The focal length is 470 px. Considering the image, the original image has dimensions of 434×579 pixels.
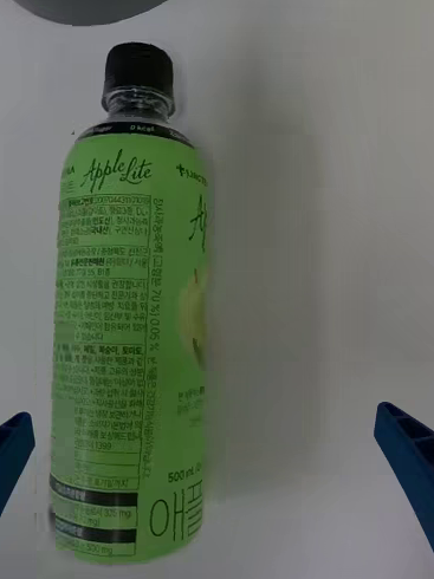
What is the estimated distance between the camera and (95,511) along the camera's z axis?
0.535 feet

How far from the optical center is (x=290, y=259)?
0.731 ft

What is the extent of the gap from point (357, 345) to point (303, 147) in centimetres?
9.8

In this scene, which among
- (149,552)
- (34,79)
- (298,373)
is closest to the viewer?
(149,552)

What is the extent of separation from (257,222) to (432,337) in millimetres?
96

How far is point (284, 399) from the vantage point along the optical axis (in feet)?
0.718

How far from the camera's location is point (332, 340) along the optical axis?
21.7cm

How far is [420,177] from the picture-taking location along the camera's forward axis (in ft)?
0.707

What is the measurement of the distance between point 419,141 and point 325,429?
141mm

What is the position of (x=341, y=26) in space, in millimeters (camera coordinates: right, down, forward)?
(61, -129, 226)

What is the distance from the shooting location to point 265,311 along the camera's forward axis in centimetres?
22.3

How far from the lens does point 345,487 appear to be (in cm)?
21.2

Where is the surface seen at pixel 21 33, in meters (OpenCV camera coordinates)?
(-0.110, -0.144, 0.255)

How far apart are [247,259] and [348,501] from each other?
0.121 m

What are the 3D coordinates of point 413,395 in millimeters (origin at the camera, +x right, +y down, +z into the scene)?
(88, 48, 210)

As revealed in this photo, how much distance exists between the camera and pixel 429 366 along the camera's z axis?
21.0cm

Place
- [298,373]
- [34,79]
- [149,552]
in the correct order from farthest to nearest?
1. [34,79]
2. [298,373]
3. [149,552]

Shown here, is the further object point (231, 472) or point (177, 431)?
point (231, 472)

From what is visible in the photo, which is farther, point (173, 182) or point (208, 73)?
point (208, 73)

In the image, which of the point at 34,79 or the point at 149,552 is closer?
the point at 149,552

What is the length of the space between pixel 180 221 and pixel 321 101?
10.2 cm

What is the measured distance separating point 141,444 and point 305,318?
97 mm

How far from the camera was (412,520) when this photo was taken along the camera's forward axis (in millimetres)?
206
